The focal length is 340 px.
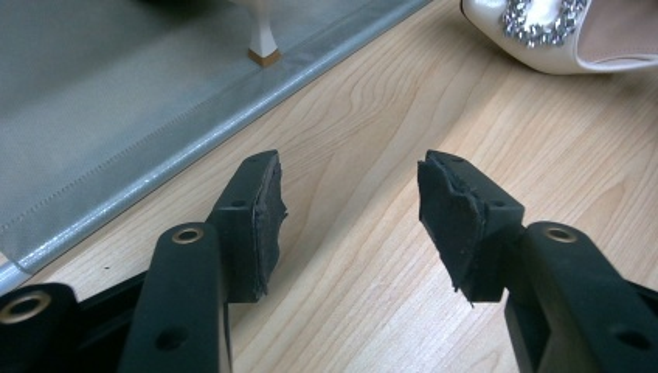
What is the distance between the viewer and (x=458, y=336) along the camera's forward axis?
0.554ft

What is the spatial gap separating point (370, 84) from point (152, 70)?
13.9 centimetres

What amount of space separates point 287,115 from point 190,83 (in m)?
0.064

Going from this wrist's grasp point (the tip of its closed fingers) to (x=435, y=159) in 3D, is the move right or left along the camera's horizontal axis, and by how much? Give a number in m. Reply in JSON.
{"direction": "right", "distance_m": 0.029}

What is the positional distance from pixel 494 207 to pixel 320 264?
0.369 feet

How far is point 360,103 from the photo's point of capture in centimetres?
21.9

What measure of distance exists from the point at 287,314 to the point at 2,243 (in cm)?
13.9

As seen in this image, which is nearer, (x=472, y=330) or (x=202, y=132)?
(x=472, y=330)

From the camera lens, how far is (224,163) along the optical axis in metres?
0.192

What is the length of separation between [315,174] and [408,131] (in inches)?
2.66

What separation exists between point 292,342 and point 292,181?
0.084m

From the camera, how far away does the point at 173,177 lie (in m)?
0.185

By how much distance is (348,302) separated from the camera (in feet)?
0.556

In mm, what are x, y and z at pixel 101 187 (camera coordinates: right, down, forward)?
(-119, 0, 175)

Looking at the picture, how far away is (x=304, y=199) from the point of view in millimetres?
189

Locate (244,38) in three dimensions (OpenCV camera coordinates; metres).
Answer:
(-0.058, -0.101, 0.229)

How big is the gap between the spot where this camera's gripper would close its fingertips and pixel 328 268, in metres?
0.082

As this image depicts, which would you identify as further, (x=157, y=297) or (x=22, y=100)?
(x=22, y=100)

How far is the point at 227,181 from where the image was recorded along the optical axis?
187 millimetres

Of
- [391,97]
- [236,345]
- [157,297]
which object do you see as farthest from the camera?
[391,97]

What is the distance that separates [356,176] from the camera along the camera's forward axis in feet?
0.648

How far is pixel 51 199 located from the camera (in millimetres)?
170

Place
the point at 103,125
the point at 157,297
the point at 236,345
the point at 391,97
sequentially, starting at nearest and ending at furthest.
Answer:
the point at 157,297, the point at 236,345, the point at 103,125, the point at 391,97

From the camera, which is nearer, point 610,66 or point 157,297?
point 157,297

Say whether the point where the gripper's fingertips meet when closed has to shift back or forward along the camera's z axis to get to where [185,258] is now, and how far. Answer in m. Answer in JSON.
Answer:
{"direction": "back", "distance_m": 0.040}

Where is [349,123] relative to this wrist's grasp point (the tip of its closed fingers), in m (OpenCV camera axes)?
(0.008, -0.035, 0.104)

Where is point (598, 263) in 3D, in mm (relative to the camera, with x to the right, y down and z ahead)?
(52, 15, 65)
